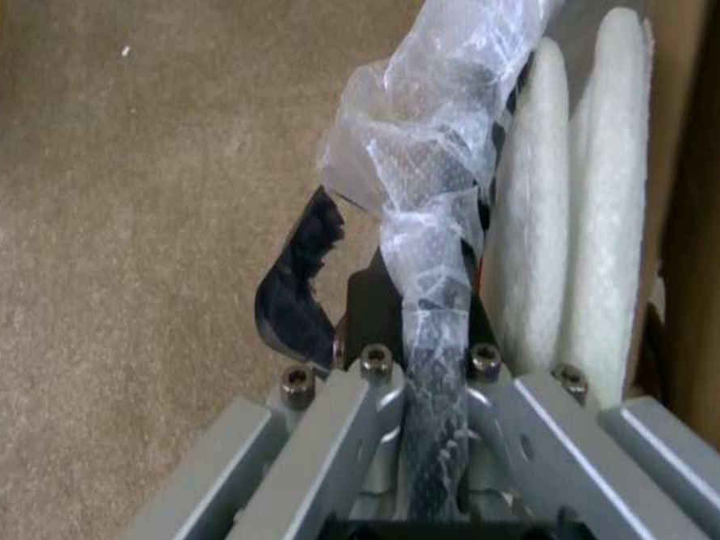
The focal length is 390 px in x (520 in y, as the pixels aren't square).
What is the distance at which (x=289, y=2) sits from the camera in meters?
0.61

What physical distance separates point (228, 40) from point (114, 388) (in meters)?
0.38

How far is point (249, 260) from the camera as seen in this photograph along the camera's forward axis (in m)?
0.47

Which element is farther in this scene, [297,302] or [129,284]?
[129,284]

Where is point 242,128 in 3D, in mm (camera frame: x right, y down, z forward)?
(-156, -141, 521)

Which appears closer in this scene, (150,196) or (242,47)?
(150,196)

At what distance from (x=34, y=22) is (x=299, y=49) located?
34.2 cm

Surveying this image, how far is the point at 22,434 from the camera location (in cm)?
37.3

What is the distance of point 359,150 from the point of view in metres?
0.12

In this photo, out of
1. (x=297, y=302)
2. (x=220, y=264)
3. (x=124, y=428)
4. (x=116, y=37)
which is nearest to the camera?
(x=297, y=302)

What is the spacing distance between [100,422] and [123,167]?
0.737ft

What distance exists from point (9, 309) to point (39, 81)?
22.6 cm

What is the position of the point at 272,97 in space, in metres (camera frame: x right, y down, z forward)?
(-0.121, -0.180, 0.546)

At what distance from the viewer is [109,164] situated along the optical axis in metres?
0.47

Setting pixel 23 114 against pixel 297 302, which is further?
pixel 23 114

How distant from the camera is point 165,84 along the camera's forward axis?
519 millimetres

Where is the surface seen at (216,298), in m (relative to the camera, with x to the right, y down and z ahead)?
(-0.162, 0.024, 0.445)

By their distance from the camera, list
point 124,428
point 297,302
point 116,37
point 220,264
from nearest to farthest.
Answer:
point 297,302 → point 124,428 → point 220,264 → point 116,37

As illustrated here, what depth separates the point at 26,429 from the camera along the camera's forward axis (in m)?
0.37

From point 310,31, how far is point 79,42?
308mm

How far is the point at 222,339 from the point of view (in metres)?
0.43

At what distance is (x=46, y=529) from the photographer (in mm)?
357

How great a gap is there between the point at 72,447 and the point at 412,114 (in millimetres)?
425
